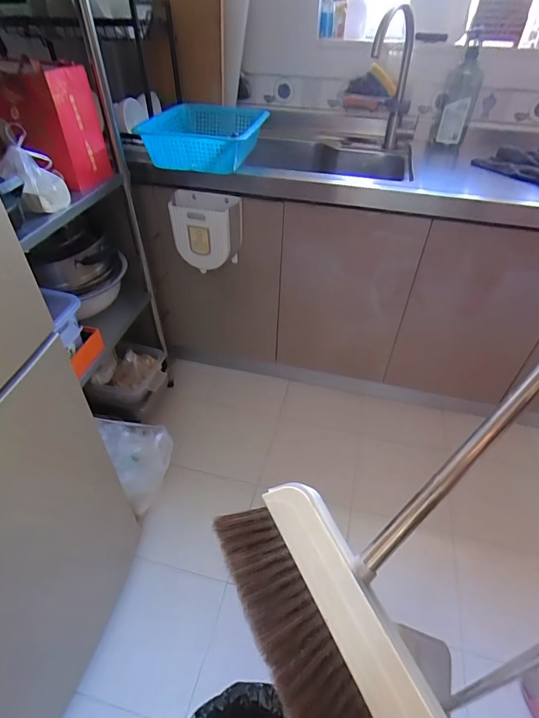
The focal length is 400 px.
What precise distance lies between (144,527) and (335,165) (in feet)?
4.213

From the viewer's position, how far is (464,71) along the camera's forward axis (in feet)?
3.839

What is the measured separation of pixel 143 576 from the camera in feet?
3.458

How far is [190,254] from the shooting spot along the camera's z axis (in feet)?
3.667

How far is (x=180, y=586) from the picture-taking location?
3.463 feet

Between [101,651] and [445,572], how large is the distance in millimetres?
905

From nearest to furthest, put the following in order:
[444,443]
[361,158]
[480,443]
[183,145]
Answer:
1. [480,443]
2. [183,145]
3. [361,158]
4. [444,443]

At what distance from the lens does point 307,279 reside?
7.216ft

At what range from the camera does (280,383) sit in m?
1.585

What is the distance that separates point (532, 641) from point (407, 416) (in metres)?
0.733

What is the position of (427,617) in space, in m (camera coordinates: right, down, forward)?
(0.399, 0.653, 1.007)

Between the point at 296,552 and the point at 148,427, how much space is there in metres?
0.747

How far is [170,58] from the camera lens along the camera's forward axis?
4.118ft

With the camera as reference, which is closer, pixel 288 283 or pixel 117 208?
pixel 117 208

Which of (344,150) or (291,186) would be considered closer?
(291,186)

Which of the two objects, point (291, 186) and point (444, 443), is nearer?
point (291, 186)

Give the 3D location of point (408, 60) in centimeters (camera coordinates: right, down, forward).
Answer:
(45.5, -97.7, 130.3)

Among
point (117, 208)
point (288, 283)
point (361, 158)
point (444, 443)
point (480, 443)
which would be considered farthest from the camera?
point (288, 283)

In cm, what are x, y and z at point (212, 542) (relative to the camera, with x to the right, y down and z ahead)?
(-15.7, 50.7, 110.3)

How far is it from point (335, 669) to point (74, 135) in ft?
3.481

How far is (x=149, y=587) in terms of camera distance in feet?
3.415

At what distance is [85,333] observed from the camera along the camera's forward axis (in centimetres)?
99.9

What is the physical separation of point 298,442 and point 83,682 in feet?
3.037
